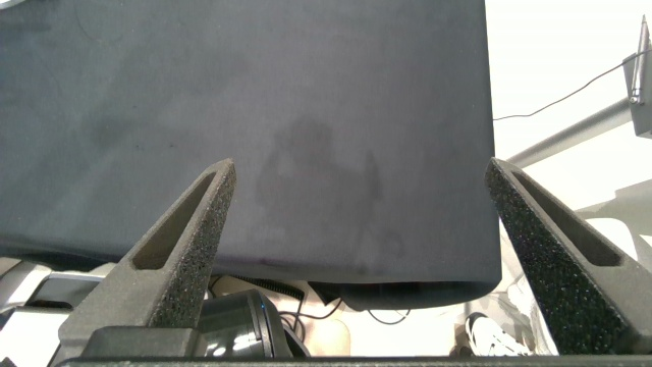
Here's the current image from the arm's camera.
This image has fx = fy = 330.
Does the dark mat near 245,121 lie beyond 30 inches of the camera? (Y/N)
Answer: N.
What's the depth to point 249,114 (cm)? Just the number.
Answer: 36.7
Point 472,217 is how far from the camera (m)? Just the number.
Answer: 0.383
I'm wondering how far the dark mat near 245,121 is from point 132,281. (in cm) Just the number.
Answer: 30.8
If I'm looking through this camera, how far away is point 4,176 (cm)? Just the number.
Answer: 30.9
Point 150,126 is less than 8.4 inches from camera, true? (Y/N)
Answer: N.
